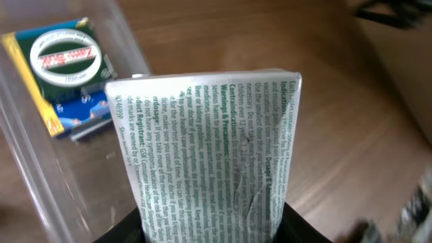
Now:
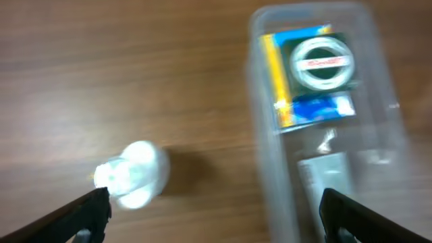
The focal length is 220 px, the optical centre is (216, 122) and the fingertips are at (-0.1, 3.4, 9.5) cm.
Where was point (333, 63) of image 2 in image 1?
[79, 55]
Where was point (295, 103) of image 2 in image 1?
[57, 106]
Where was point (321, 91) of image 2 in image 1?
[73, 87]
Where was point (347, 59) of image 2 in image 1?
[95, 49]
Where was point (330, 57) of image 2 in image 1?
[75, 48]
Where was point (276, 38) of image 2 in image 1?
[16, 37]
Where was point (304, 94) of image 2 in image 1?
[58, 94]
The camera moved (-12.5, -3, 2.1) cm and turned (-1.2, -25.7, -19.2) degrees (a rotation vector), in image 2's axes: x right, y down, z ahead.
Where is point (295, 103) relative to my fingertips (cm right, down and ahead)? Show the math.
In image 1: (57, 106)
Lens distortion: small
Corrected for the turn = (57, 106) rotated by (1.2, 25.7, 19.2) degrees = (187, 76)
Parallax in x = 187 - 295 = -108 px
Pixels from centre = 187 - 216 = -29 px
Depth = (focal length · move right - pixels from centre · move ahead) / parallax = (220 · (-12.5) - (-29) · 2.1) / (-108) = (-2750 - (-60.9)) / (-108) = -2689.1 / (-108) = 24.9 cm
Right of the camera ≈ 9.1 cm
Down from the camera ≈ -2.1 cm
Offset = (right, down, depth) - fingertips = (9.1, -2.1, 24.9) - (-0.1, 3.4, 9.5) = (9.2, -5.5, 15.4) cm
Between the fingers? no
